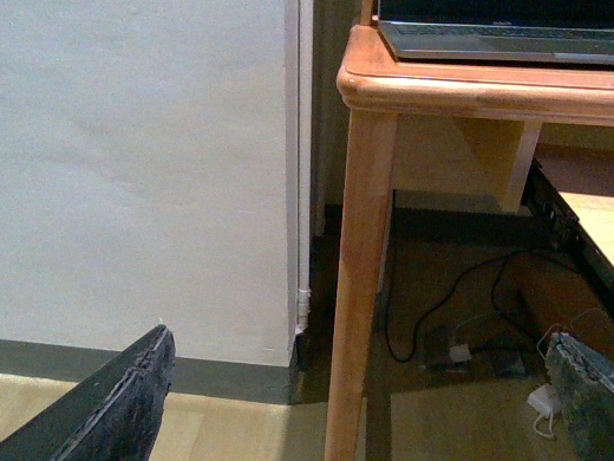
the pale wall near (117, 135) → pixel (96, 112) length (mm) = 42
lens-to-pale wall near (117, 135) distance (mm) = 722
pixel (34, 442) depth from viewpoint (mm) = 66
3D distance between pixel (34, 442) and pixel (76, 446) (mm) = 6
